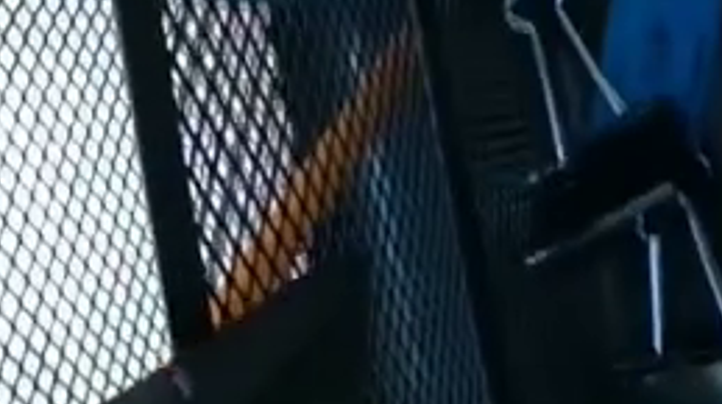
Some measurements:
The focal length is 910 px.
From the black binder clip near (609, 176) to the spot at pixel (586, 4) it is 3.3 centimetres.
The black binder clip near (609, 176) has a depth from the camera of 16.0 centimetres.
From where the picture was taken, the spot at pixel (676, 101) is about 15.4 centimetres away.
In this image, the depth of the spot at pixel (586, 4) is roughly 16.4 centimetres.
The spot at pixel (578, 218) is at a depth of 16.3 centimetres.
Looking through the camera, the spot at pixel (394, 302) is about 14.5 centimetres away.
The depth at the spot at pixel (678, 319) is 15.9 centimetres.
